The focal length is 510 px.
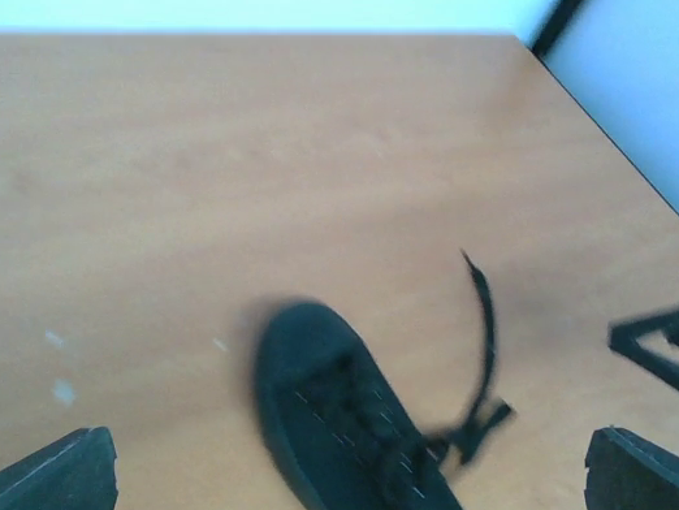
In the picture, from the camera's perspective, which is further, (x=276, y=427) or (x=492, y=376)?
(x=492, y=376)

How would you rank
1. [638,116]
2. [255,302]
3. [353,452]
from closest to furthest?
[353,452] < [255,302] < [638,116]

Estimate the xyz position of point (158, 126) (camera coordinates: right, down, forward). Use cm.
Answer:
(-16.5, -11.6, 47.0)

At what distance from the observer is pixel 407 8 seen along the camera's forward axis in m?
0.68

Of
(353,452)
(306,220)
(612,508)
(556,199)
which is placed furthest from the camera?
(556,199)

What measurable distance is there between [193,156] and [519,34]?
0.60m

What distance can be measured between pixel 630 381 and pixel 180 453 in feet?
1.25

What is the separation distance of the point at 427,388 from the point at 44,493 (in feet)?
1.10

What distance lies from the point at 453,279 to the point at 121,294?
27.4 cm

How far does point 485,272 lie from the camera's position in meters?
0.47

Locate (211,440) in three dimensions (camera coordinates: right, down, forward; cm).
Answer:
(-8.2, 11.8, 32.0)

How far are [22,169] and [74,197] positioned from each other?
0.154 ft

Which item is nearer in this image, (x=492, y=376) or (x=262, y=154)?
(x=492, y=376)

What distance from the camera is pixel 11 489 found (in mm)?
69

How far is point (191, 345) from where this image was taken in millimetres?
354

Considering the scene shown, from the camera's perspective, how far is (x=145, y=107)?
0.48m

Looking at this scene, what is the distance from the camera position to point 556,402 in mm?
407

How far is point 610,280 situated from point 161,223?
0.44 m

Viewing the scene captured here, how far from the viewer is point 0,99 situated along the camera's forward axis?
0.44 m

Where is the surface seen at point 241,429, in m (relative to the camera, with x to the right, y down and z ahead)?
(-0.064, 0.114, 0.328)

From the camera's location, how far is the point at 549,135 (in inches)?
25.43

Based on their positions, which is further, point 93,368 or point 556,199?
point 556,199

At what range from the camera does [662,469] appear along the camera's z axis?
2.85 inches
